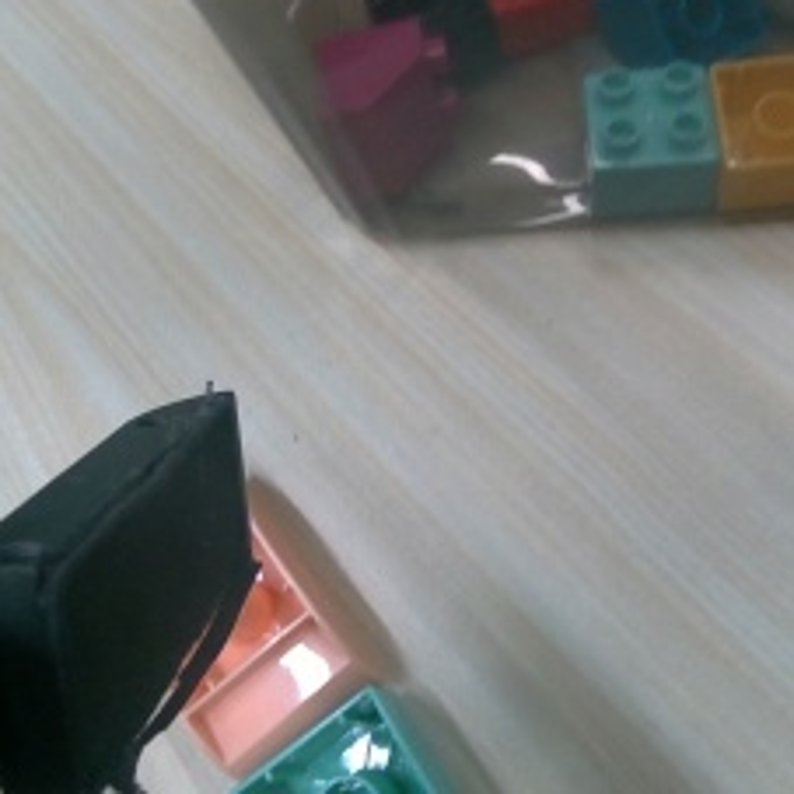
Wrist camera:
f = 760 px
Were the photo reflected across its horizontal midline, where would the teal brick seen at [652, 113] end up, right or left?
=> Right
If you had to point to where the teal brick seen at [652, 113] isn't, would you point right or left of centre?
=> Left
